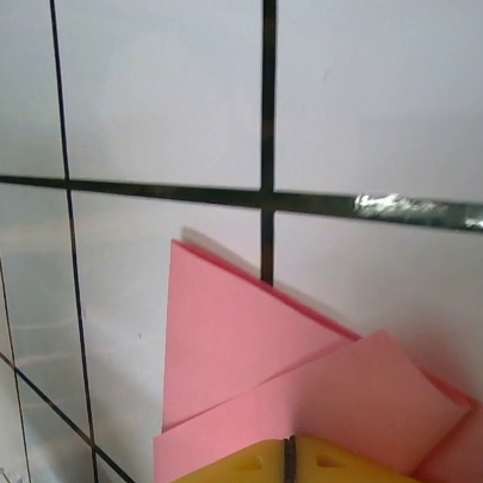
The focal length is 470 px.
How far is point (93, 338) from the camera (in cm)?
16.6
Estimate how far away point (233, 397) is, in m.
0.107
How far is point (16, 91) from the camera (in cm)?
18.2
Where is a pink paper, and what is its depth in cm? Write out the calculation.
Position in the image: (222, 313)
Endpoints: (194, 245), (260, 382)
Apparent size = √((260 - 194)² + (382 - 245)²) = 152 px
True size ≈ 3.5 cm
Depth = focal length × true size / apparent size = 470 × 3.5 / 152 = 10.8 cm
